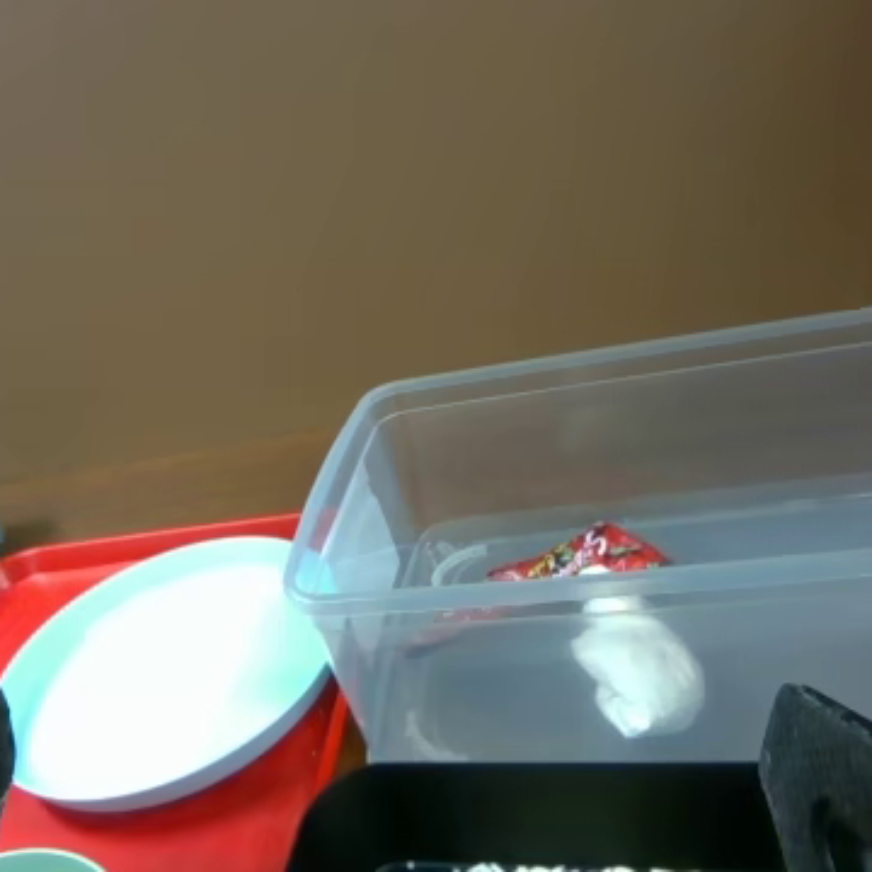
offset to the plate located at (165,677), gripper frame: left: 0.114 meters / down: 0.207 meters / forward: 0.239 meters
